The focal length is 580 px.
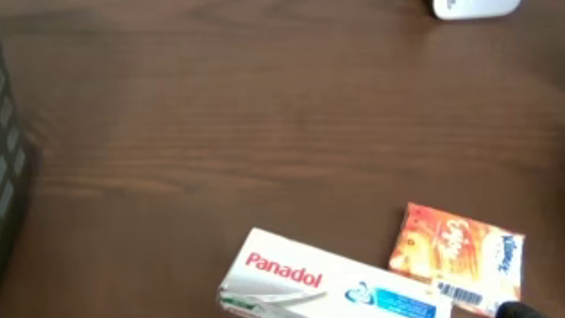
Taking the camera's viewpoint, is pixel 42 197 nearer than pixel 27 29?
Yes

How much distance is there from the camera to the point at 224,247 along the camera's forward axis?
39.8 cm

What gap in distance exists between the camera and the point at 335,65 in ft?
1.76

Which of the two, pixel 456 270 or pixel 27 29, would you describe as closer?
pixel 456 270

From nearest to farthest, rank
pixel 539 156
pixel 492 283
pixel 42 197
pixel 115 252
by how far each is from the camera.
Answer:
pixel 492 283 < pixel 115 252 < pixel 42 197 < pixel 539 156

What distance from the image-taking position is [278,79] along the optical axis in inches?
20.51

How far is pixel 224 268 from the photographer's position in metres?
0.39

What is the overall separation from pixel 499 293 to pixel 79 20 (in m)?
0.47

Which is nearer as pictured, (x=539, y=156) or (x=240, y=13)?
(x=539, y=156)

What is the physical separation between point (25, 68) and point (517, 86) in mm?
446

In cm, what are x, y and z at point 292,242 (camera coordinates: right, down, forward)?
(0.5, 5.2, 37.3)

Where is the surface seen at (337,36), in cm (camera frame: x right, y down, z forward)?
(5.0, -11.9, 56.4)

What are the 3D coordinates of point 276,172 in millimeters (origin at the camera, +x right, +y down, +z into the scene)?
(-7, 10, 445)

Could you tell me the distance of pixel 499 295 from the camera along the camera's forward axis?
360 millimetres

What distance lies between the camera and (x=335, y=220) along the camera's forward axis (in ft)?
1.37

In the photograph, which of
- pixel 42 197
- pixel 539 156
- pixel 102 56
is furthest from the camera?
pixel 102 56

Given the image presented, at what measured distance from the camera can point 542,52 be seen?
551mm

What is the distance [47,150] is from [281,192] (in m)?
0.19

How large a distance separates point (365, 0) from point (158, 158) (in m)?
0.29

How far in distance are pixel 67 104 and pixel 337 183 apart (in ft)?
0.80

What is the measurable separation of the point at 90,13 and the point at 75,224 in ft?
0.93

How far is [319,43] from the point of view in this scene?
55.7 cm

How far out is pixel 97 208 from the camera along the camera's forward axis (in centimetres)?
41.7
